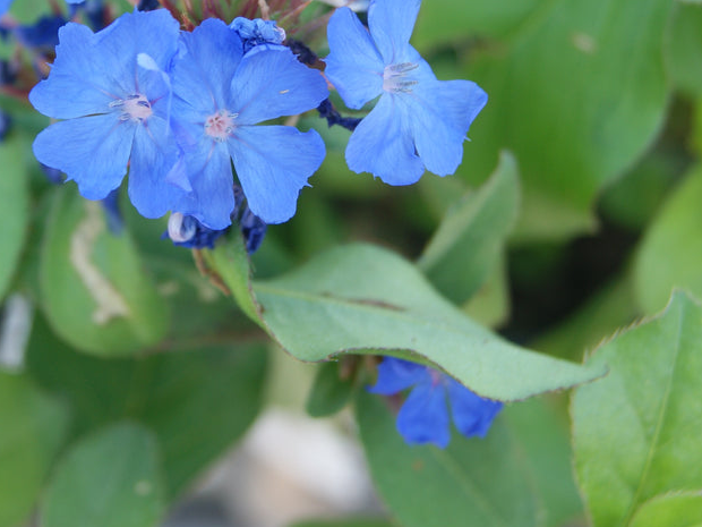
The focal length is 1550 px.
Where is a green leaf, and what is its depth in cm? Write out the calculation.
Location: (397, 323)
Edges: (257, 281), (598, 376)
Size in the image = √((598 − 257)² + (376 − 281)²) = 354 px
Real size ≈ 3.6 cm
Depth = focal length × real size / size in the image = 1550 × 3.6 / 354 = 15.8 cm
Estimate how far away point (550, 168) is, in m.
0.215
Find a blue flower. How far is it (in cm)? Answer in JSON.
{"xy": [397, 90], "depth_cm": 15.4}
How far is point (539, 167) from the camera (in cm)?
21.6
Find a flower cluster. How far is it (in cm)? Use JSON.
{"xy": [198, 68], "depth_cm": 15.0}
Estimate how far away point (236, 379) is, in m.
0.228
